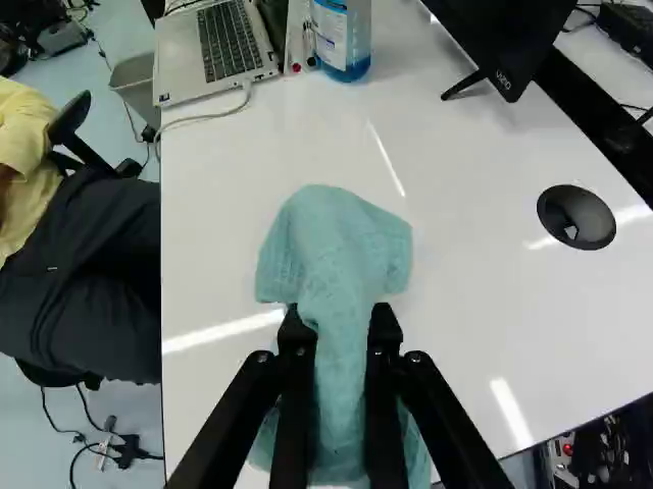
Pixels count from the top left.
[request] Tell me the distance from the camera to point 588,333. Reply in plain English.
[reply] The camera depth at point 588,333 is 0.237 m.
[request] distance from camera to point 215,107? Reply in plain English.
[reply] The distance from the camera to point 215,107 is 0.407 m.
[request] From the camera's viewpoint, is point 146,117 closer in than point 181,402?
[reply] no
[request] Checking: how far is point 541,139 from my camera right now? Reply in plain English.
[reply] The camera is separated from point 541,139 by 0.335 m.
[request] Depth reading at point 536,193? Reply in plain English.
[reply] The camera sees point 536,193 at a depth of 0.303 m.
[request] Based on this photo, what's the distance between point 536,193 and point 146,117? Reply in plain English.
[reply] The segment joining point 536,193 and point 146,117 has a length of 1.778 m.
